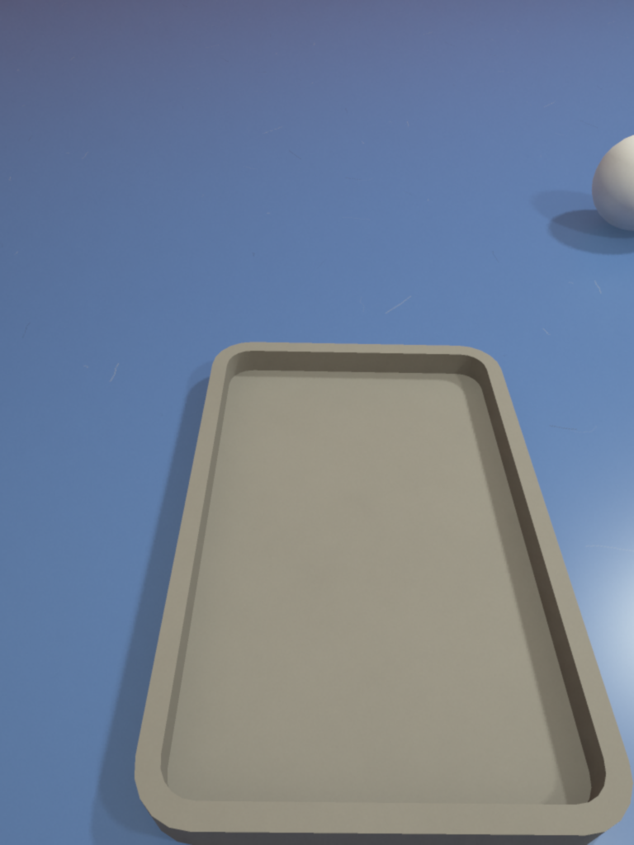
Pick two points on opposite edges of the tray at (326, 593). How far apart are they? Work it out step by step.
Actual span ~ 12.6 cm
Opposite edges: (167, 593), (574, 593)
Span in the image = 574 - 167 = 407 px
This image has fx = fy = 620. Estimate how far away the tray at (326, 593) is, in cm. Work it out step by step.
Distance = focal length * actual span / span in the image = 620 * 12.6 / 407 = 19.2 cm
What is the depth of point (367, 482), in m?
0.238
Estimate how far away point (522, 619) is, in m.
0.199
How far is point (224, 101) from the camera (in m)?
0.558
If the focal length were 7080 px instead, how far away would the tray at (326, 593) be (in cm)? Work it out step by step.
Distance = focal length * actual span / span in the image = 7080 * 12.6 / 407 = 219.2 cm
